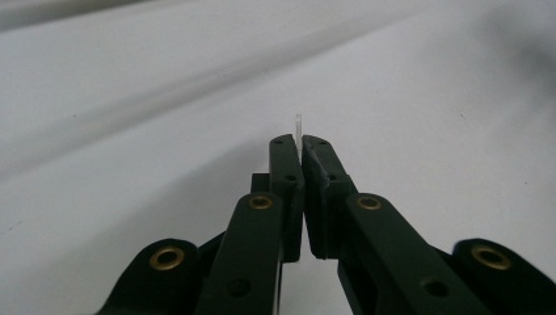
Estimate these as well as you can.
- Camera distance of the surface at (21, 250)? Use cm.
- 10 centimeters
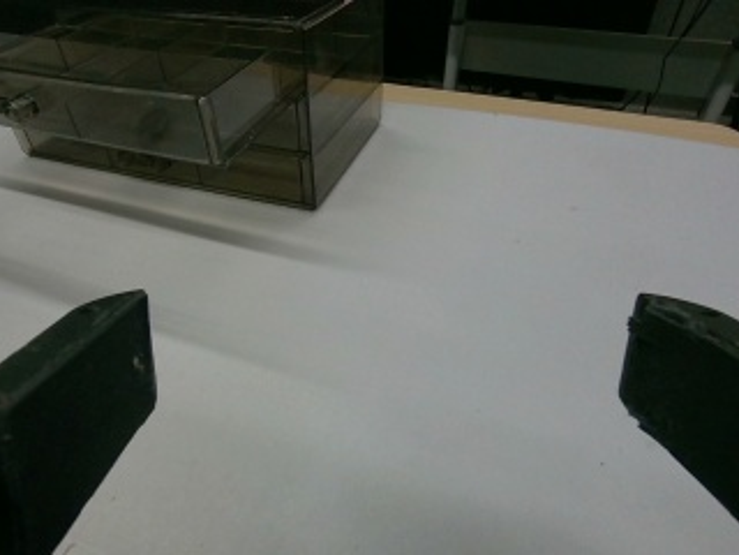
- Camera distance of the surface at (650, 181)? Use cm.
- 34 centimeters
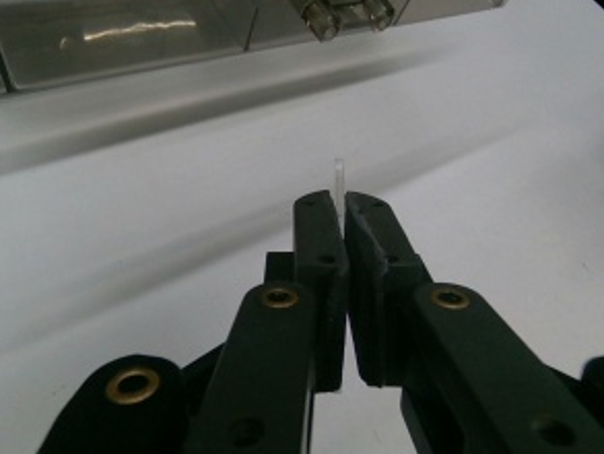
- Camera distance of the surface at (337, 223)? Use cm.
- 10 centimeters
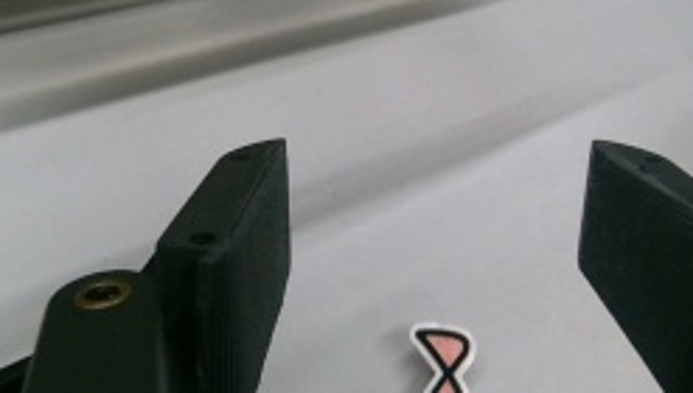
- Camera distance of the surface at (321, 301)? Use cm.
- 19 centimeters
